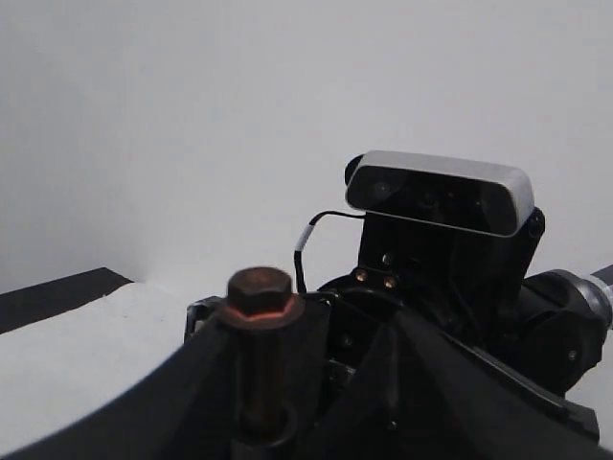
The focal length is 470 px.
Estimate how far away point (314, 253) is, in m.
0.737
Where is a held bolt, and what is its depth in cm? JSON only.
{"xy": [260, 300], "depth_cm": 10.5}
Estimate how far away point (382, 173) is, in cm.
20.0
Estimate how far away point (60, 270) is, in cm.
86.1
